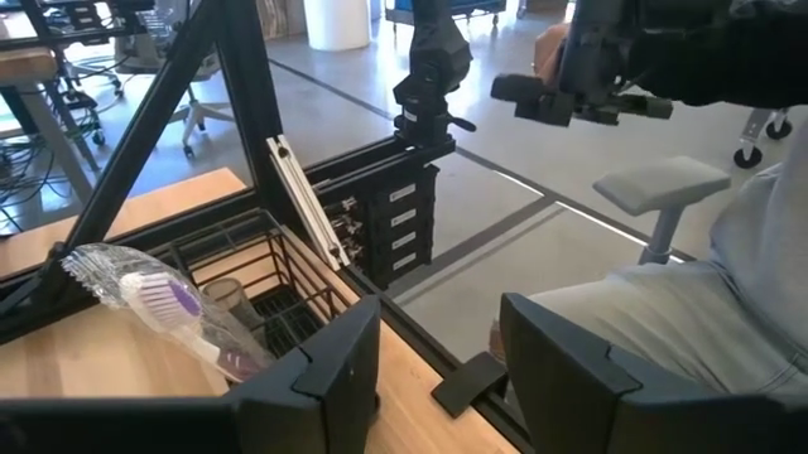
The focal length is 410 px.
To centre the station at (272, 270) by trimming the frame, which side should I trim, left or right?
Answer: right
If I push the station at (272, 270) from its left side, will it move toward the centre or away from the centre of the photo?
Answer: toward the centre
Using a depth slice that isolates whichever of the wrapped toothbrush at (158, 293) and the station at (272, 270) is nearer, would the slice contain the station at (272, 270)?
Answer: no
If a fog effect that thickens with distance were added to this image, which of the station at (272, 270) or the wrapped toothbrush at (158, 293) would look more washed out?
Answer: the station
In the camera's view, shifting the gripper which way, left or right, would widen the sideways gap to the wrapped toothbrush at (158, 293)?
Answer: right
